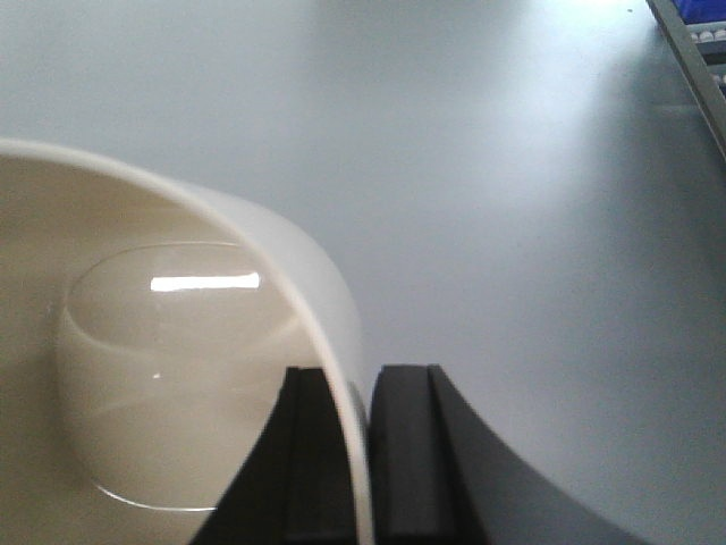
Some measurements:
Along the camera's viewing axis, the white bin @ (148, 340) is 16.2 centimetres out.
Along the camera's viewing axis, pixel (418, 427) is 9.2 centimetres out.
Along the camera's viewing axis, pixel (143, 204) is 14.6 centimetres out.
